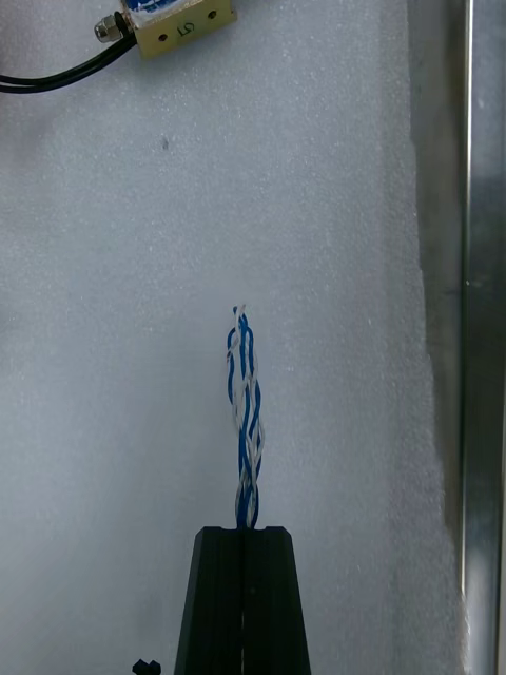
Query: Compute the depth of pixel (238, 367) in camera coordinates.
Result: approximately 0.136 m
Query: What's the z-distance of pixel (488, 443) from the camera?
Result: approximately 0.137 m
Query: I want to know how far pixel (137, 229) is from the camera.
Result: approximately 0.131 m
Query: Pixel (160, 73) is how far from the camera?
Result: approximately 0.125 m
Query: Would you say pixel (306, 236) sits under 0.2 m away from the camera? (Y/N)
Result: Y
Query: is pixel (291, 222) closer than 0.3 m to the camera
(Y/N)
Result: Y
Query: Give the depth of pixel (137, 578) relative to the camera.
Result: approximately 0.146 m
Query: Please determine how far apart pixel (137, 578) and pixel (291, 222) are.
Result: approximately 0.133 m
